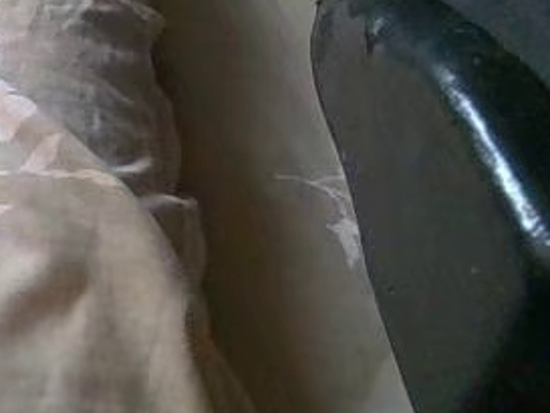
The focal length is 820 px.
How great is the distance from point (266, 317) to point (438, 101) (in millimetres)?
323

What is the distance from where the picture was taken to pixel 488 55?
0.239 ft

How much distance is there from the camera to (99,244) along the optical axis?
250 mm

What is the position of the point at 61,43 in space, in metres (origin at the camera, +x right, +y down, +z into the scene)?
(-0.087, -0.066, 0.316)

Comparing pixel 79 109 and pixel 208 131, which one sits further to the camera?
pixel 208 131

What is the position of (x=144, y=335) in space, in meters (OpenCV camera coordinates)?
(-0.039, 0.038, 0.239)

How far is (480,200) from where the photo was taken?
0.218 ft

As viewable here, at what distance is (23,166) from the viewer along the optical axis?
260 mm

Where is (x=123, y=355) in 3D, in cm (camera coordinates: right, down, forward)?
(-4.4, 4.3, 23.4)

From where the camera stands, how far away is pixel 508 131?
0.218 feet

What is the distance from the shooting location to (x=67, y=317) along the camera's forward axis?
23.6cm

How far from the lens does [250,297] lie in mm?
391

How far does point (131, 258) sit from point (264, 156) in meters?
0.197

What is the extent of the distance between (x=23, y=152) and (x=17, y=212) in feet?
0.074

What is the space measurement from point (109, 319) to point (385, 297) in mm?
163

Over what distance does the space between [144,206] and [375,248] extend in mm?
175

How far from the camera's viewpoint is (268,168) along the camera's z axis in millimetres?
434

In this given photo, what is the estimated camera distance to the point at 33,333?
0.755 ft
